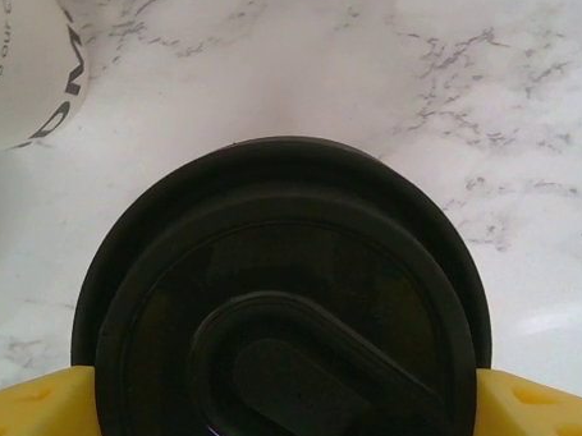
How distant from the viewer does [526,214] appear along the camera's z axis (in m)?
0.221

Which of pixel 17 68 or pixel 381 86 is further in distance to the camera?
pixel 381 86

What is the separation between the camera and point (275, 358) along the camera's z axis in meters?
0.100

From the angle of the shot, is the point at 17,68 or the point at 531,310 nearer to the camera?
the point at 17,68

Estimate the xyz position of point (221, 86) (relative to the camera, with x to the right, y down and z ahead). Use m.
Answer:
(-0.028, -0.054, 0.205)

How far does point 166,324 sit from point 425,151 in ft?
0.489

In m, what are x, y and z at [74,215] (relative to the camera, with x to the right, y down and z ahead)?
(-0.090, -0.001, 0.208)

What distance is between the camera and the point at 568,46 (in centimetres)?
21.2

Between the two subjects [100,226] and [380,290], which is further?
[100,226]

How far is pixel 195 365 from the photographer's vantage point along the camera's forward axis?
99 mm

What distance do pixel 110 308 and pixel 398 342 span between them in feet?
0.185

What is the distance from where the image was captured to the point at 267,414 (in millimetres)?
101

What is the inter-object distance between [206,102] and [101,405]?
0.137 m

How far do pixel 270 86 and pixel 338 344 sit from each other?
0.444ft

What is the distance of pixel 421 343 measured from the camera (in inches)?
3.93

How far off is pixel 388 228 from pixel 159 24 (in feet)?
0.487

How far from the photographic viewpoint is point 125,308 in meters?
0.097

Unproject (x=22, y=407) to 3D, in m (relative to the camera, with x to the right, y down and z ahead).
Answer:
(-0.040, 0.028, 0.075)

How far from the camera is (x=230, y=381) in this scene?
10.1cm

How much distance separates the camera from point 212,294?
0.328ft

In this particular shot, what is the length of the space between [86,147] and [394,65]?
0.132m
